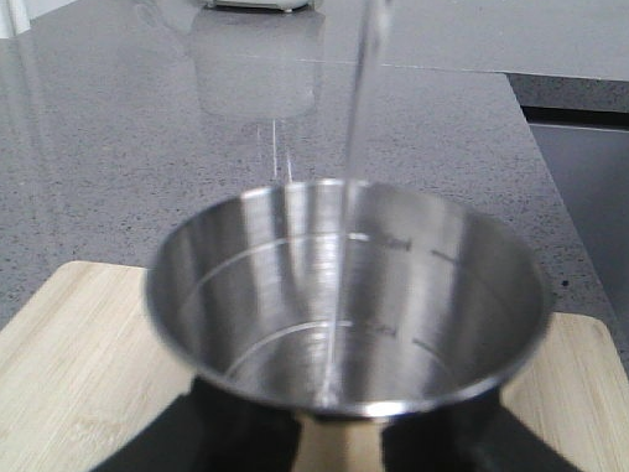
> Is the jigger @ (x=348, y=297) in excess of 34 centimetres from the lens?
No.
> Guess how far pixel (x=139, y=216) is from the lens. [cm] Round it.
Roughly 41 centimetres.
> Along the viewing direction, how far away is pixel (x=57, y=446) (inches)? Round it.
Roughly 9 inches.
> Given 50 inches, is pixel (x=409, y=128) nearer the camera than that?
Yes.
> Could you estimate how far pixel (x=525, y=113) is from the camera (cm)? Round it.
Roughly 75 centimetres.
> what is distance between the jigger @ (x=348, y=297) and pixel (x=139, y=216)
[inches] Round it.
Roughly 11 inches.
